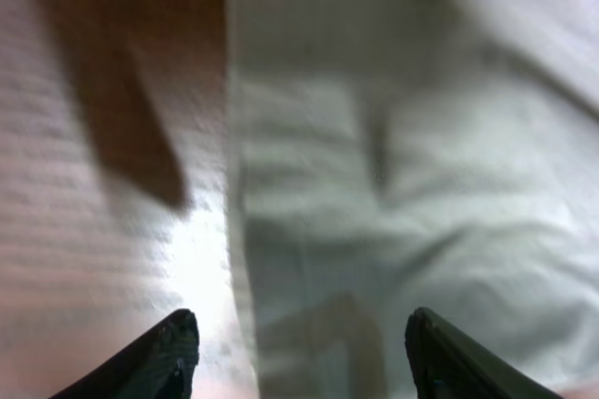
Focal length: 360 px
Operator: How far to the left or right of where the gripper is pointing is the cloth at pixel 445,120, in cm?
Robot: 4.8 cm to the right.
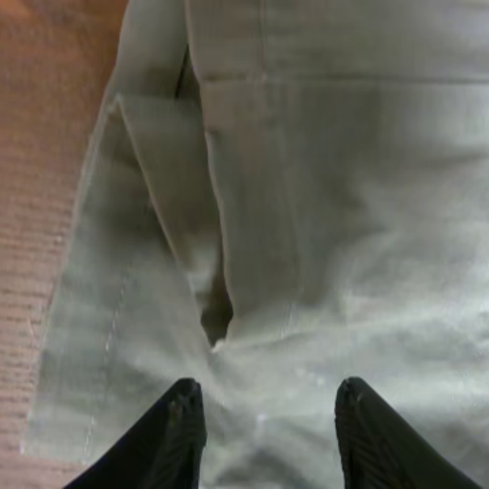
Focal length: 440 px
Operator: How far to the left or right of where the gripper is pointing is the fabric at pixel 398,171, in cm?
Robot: 4.0 cm to the right.
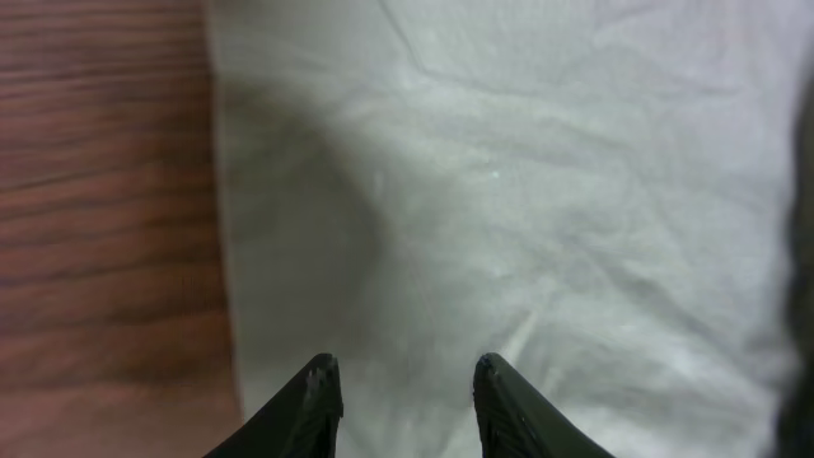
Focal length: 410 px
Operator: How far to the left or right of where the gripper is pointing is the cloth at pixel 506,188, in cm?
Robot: 3.8 cm to the right.
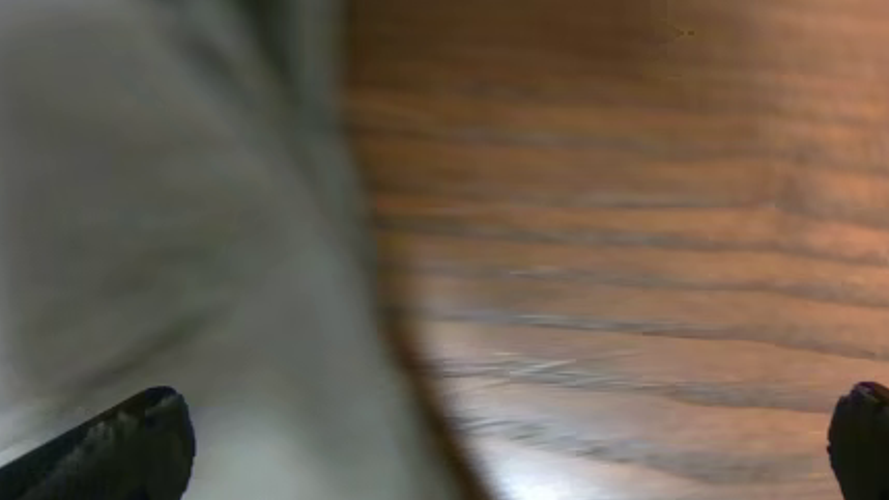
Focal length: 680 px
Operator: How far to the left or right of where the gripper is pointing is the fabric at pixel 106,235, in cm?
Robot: 8.4 cm to the left.
